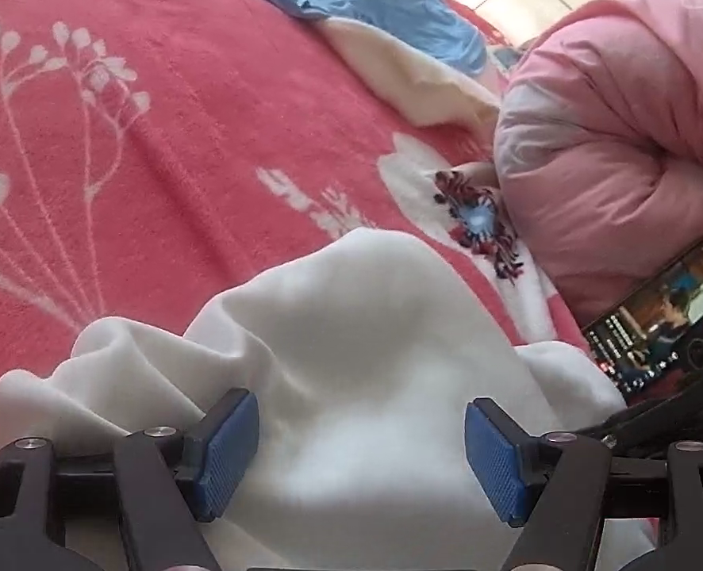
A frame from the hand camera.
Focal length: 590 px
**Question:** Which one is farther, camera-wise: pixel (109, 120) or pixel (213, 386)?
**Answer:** pixel (109, 120)

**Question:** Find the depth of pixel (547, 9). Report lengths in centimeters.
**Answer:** 131

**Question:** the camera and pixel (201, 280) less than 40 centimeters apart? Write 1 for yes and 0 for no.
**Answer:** 1

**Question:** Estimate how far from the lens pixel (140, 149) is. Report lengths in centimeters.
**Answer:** 25

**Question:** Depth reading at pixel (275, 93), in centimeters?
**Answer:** 39

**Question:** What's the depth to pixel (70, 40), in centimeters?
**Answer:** 27

